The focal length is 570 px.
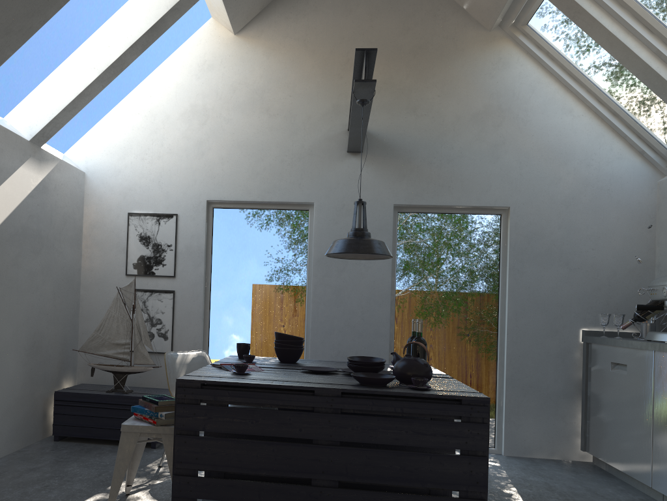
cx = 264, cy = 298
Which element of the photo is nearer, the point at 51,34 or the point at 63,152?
the point at 51,34

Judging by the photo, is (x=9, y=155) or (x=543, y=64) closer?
(x=9, y=155)

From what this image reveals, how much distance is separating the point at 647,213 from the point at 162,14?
4222mm

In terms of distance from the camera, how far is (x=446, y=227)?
502 cm

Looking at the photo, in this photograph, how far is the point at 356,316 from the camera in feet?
16.5

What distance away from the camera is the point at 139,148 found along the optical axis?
5.29 metres

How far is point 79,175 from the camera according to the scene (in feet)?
17.1

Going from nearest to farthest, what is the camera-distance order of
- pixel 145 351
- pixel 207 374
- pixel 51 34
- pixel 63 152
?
pixel 207 374
pixel 145 351
pixel 51 34
pixel 63 152

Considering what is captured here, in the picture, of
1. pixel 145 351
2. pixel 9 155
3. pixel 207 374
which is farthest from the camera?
pixel 145 351

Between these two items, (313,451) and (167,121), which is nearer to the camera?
(313,451)

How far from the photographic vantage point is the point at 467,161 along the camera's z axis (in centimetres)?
494

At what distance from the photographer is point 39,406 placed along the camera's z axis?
464cm

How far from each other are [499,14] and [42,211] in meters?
4.06

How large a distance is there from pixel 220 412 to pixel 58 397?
7.86 feet

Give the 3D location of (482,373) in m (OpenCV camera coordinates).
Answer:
(1.91, 0.65, 4.96)

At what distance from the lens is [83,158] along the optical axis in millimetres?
5351

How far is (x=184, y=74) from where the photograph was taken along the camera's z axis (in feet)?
17.2

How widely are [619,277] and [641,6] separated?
2080 mm

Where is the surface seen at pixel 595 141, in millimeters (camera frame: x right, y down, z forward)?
(2827, -1328, 4818)

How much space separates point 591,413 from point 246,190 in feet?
11.2

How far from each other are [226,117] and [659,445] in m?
4.15

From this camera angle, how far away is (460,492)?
266 centimetres

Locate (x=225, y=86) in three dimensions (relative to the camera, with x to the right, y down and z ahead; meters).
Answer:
(-0.32, -1.94, 5.21)
